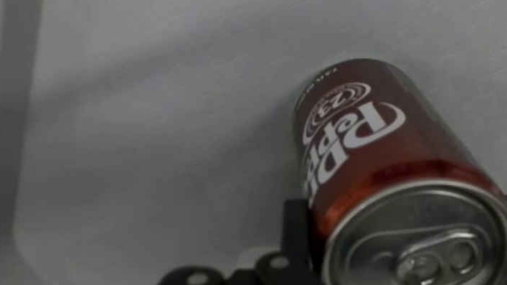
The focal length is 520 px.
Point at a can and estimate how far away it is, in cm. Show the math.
Position in the image: (416, 236)
Endpoints: (320, 261), (462, 145)
Apparent size = √((462 - 320)² + (261 - 145)²) = 183 px
Physical size ≈ 5.2 cm
Distance = focal length × physical size / apparent size = 520 × 5.2 / 183 = 14.8 cm
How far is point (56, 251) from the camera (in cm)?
25.1
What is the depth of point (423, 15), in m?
0.212
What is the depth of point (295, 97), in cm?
22.4
